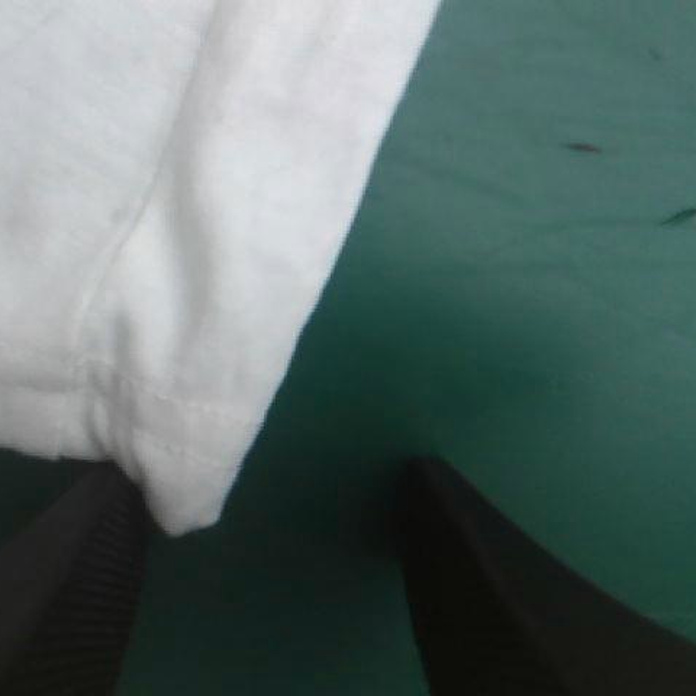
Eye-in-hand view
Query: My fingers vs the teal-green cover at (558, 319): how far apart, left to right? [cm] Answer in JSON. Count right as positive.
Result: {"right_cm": 4.3}
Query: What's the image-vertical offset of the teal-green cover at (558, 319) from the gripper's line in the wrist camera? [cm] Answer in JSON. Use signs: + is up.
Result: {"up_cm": 3.4}
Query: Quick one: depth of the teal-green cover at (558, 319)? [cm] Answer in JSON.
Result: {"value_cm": 11.0}
